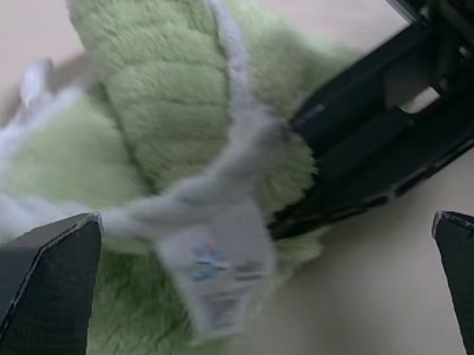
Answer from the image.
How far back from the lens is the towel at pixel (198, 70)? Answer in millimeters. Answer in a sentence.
From where the picture was taken, the towel at pixel (198, 70) is about 157 millimeters away.
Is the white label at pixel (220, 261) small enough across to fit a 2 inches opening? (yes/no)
Yes.
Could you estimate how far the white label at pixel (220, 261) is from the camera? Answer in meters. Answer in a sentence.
The range from the camera to the white label at pixel (220, 261) is 0.130 meters.
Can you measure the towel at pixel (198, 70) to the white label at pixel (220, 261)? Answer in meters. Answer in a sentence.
The direct distance between the towel at pixel (198, 70) and the white label at pixel (220, 261) works out to 0.059 meters.
